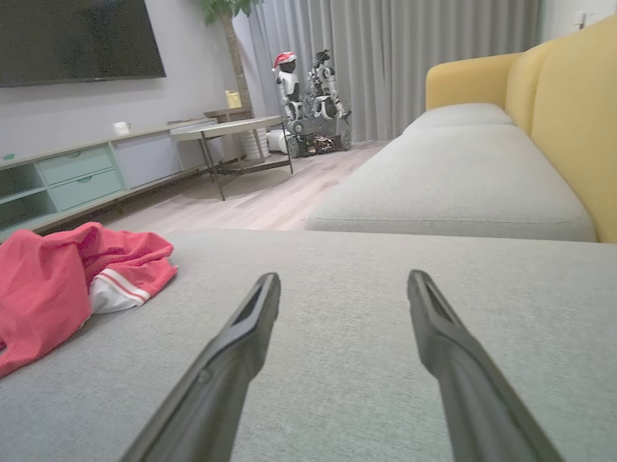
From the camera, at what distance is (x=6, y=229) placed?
180.5cm

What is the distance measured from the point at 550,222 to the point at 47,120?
2710 millimetres

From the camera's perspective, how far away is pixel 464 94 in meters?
2.44

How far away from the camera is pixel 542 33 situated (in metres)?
2.59

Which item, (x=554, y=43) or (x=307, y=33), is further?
(x=307, y=33)

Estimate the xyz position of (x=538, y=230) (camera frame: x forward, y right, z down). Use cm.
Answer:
(49.6, 38.6, -0.2)

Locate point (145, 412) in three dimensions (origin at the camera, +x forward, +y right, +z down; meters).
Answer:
(0.236, -0.122, 0.136)

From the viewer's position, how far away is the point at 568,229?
48.5 cm

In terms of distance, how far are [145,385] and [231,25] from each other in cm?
372.5

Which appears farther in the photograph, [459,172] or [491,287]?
[459,172]

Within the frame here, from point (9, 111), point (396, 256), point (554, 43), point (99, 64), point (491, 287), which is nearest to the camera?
point (491, 287)

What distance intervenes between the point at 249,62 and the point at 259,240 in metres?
3.96

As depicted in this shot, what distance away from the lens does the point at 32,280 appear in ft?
1.17

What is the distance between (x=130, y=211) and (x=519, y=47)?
3622 mm

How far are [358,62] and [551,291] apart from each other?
12.453 feet

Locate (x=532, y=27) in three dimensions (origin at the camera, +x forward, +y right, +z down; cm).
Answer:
(274.9, 201.7, -184.8)

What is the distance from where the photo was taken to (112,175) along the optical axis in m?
2.19

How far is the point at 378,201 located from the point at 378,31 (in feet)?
11.12

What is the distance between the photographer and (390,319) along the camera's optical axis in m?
0.26

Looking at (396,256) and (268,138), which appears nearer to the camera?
(396,256)

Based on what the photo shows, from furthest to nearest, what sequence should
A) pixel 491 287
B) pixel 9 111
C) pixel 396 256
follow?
pixel 9 111 > pixel 396 256 > pixel 491 287

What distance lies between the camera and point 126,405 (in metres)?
0.24

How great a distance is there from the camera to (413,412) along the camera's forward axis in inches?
7.26
